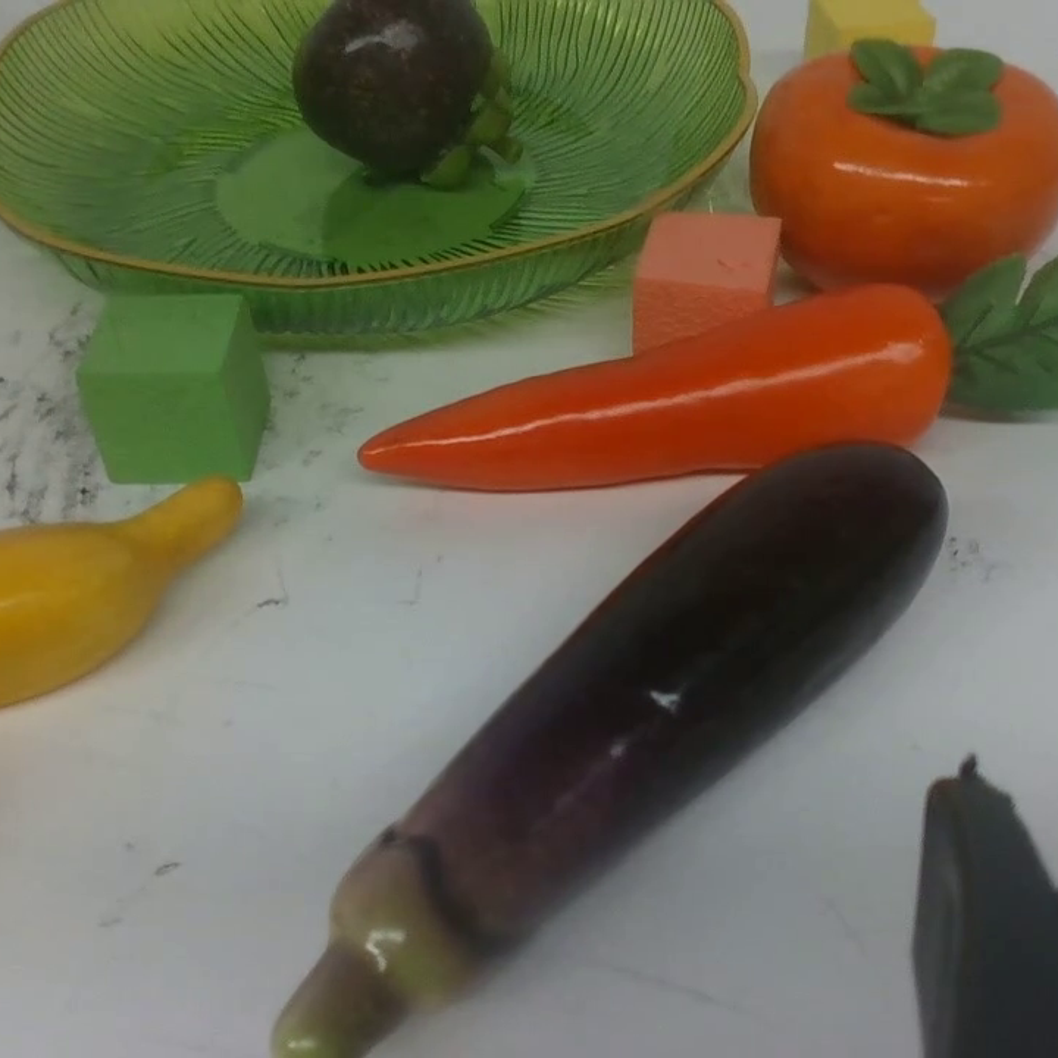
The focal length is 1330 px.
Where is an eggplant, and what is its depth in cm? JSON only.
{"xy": [775, 589], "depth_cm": 25.2}
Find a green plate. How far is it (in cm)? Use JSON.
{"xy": [128, 141], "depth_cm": 44.2}
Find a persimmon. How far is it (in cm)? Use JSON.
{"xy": [911, 137], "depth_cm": 34.7}
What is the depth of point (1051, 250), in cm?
41.2
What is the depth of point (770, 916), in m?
0.245
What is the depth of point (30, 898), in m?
0.251
